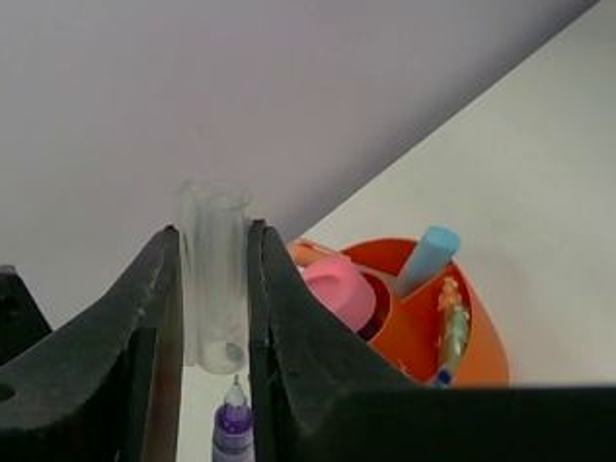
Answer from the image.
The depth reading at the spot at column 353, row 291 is 0.46 meters.
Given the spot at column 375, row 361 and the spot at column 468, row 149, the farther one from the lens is the spot at column 468, row 149.
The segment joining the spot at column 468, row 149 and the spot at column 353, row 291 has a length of 0.29 meters.
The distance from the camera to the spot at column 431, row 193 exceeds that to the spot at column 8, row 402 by 0.61 meters.
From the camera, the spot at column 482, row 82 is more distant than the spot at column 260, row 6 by 0.14 meters.
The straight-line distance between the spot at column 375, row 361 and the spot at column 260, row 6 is 0.57 meters.
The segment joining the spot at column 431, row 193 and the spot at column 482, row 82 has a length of 0.15 meters.
